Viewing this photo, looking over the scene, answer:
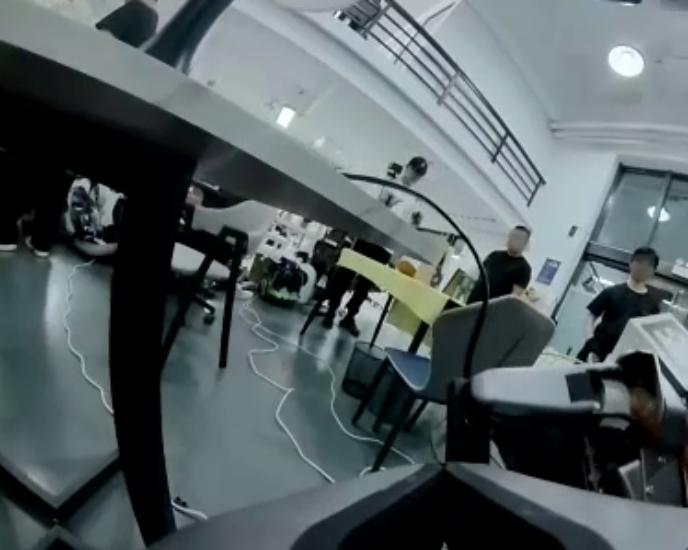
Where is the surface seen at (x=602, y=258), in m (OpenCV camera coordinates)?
(3.830, -0.448, 3.079)

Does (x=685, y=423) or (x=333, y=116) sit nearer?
(x=685, y=423)

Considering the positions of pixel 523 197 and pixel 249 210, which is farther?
pixel 523 197

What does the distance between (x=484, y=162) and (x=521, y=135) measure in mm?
1222

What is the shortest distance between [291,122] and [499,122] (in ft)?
10.250

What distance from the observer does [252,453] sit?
2.747ft

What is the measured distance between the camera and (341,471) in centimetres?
86.3

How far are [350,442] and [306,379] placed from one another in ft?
1.629

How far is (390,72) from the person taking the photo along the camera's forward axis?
9.389 ft

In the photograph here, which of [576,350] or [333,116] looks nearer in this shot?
[576,350]

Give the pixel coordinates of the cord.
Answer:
(482,309)

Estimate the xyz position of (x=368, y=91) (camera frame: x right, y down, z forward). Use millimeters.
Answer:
(157, -2020, 2924)

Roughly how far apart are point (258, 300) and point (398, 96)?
2.652 metres

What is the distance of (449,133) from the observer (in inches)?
129.08

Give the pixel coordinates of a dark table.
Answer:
(72, 74)

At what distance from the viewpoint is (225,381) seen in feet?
3.932

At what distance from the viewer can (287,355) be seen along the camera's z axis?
1.684 meters

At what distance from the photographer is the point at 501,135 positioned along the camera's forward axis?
3.775 m

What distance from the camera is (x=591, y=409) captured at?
10.2 centimetres
